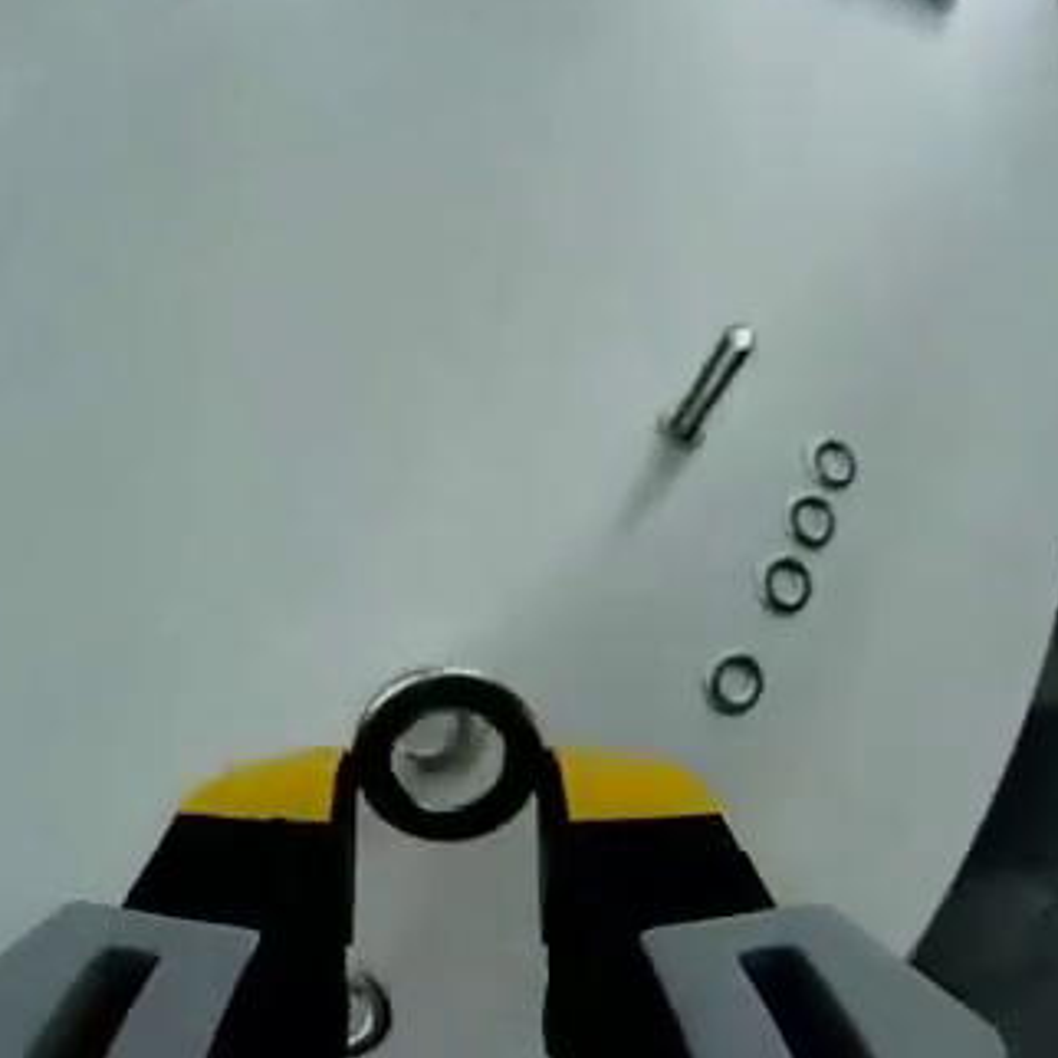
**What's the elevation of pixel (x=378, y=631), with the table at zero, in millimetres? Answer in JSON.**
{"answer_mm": 0}

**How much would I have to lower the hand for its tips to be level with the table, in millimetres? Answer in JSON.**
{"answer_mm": 77}

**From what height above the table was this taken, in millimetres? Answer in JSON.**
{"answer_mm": 211}

